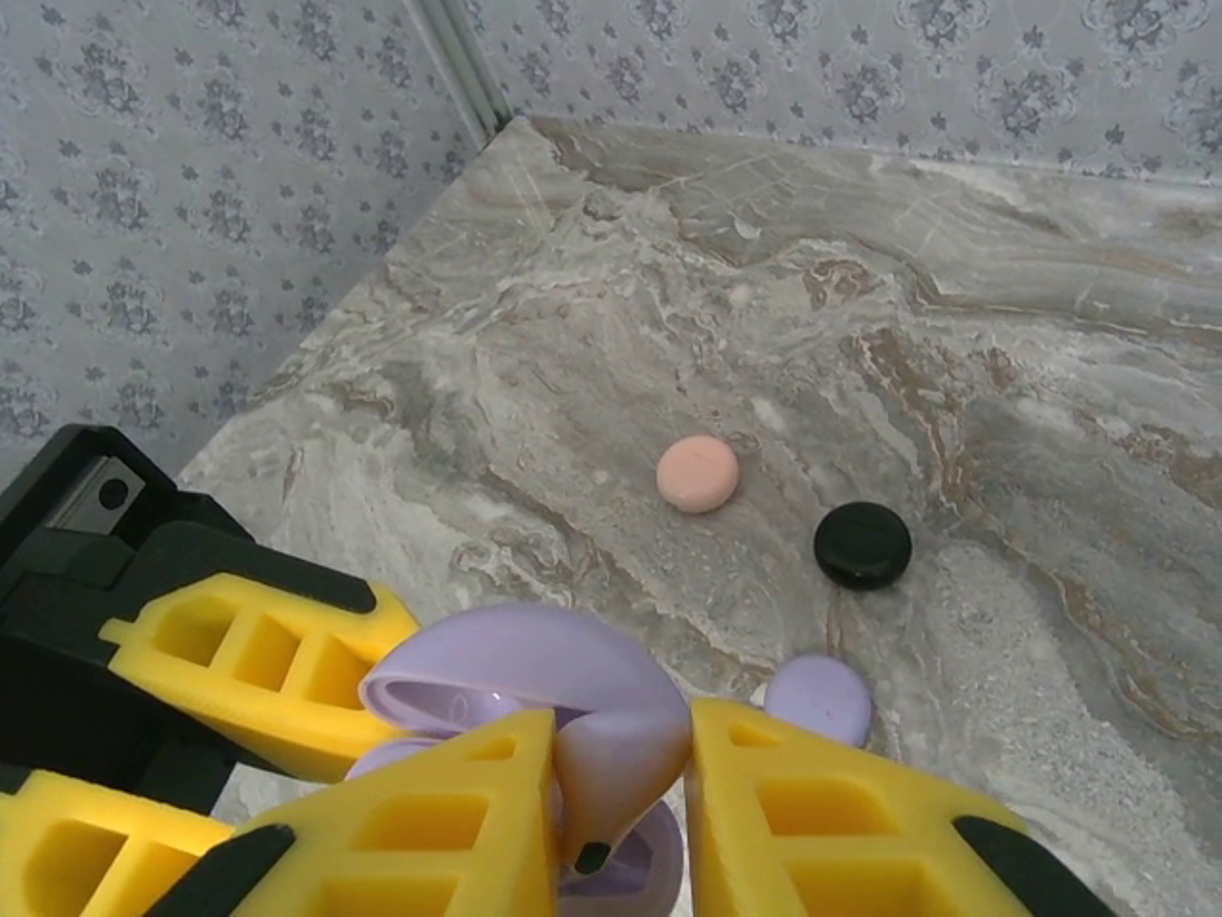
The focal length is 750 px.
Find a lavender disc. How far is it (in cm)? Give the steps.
Pixel: (818, 698)
Endpoints: (773, 678), (871, 711)
Apparent size = √((871 − 773)² + (711 − 678)²) = 103 px
Actual size ≈ 4.6 cm
Distance from the camera = focal length × actual size ÷ apparent size = 750 × 4.6 ÷ 103 = 33.5 cm
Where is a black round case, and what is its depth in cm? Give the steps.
Pixel: (862, 545)
Endpoints: (814, 545), (911, 545)
Apparent size = 911 − 814 = 97 px
Actual size ≈ 4.8 cm
Distance from the camera = focal length × actual size ÷ apparent size = 750 × 4.8 ÷ 97 = 37.1 cm
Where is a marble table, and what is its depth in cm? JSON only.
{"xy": [955, 344], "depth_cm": 45.8}
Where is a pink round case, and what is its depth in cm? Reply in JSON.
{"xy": [697, 472], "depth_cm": 44.4}
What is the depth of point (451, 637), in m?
0.10
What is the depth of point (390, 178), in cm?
77.4
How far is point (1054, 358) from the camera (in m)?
0.43
